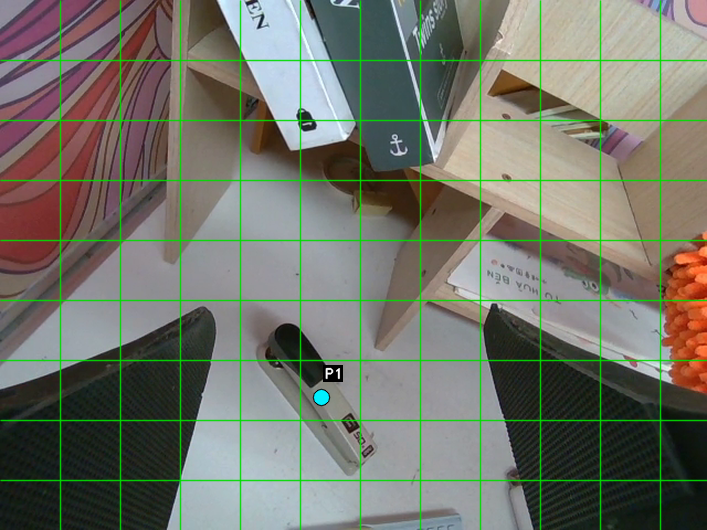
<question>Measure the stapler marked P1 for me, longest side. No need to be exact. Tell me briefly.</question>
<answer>Approximately 14 centimeters.</answer>
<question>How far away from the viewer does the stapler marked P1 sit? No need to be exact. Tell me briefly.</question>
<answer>About 39 centimeters.</answer>
